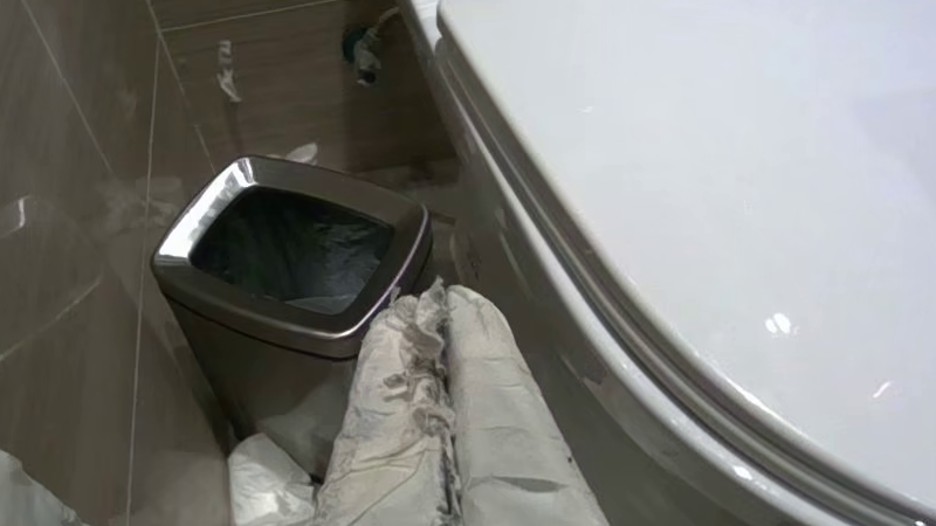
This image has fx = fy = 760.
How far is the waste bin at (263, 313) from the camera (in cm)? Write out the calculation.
Actual span ≈ 27.4 cm
Endpoints: (220, 401), (334, 172)
Span in the image = sqrt((334 - 220)^2 + (401 - 172)^2) = 256 px
Depth = focal length * actual span / span in the image = 760 * 27.4 / 256 = 81.3 cm
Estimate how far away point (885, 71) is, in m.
0.485
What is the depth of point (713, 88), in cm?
49.4
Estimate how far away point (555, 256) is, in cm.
47.7
